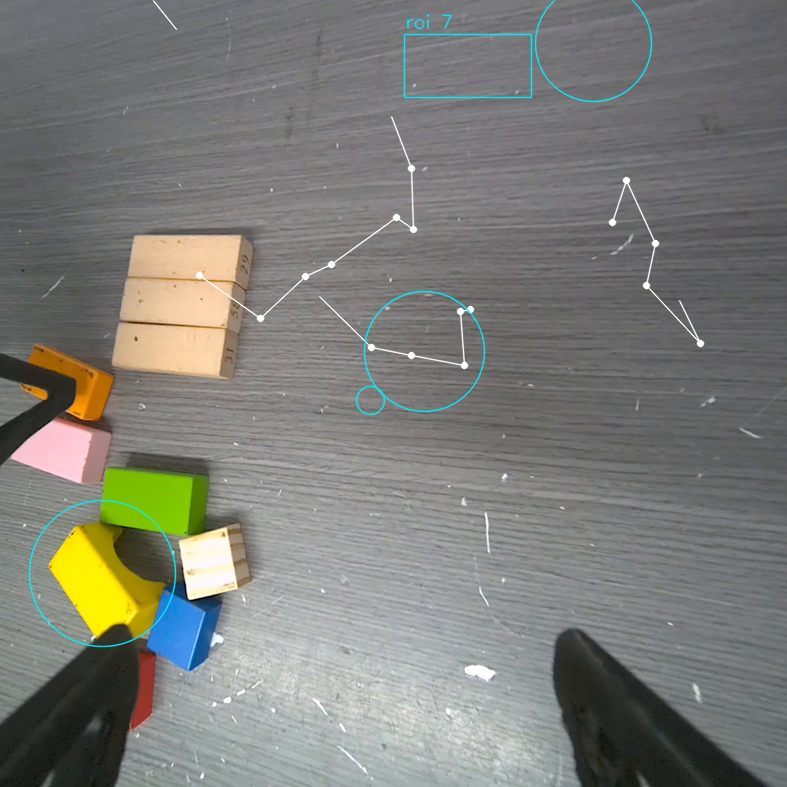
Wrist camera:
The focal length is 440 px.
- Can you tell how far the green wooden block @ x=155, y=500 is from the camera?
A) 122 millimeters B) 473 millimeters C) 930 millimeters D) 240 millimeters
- D) 240 millimeters
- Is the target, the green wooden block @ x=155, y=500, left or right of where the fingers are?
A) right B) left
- B) left
